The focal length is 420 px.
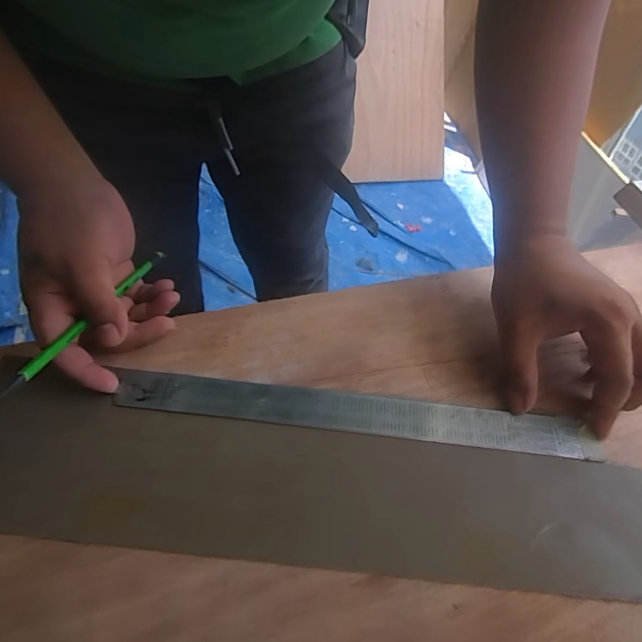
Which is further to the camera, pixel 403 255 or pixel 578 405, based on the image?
pixel 403 255

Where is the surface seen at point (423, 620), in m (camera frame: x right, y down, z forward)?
(0.054, 0.154, 0.230)

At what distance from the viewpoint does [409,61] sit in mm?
1348

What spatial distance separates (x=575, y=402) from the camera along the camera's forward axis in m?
0.30

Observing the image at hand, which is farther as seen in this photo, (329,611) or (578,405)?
(578,405)

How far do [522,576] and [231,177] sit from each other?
1.705ft

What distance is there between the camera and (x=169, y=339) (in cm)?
32.9

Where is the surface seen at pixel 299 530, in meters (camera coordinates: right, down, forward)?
(-0.011, 0.119, 0.254)

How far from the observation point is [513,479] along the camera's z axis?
0.27m

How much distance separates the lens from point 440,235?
1320mm

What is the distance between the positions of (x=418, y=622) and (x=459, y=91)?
1.98 metres

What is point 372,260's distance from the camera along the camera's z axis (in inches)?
48.90

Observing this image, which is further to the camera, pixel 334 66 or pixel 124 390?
pixel 334 66

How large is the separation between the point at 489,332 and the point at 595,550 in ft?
0.51

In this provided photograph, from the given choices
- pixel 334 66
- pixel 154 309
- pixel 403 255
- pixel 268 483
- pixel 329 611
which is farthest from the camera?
pixel 403 255

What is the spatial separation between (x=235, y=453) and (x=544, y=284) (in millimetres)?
231

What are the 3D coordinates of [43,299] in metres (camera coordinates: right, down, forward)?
(-0.180, -0.016, 0.284)

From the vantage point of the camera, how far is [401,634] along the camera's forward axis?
0.23m

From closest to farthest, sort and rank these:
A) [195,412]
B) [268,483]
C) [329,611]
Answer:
[329,611]
[268,483]
[195,412]

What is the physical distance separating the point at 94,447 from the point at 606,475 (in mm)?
332

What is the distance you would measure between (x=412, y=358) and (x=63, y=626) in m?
0.25

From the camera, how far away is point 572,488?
0.27 m

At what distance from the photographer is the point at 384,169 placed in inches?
56.43
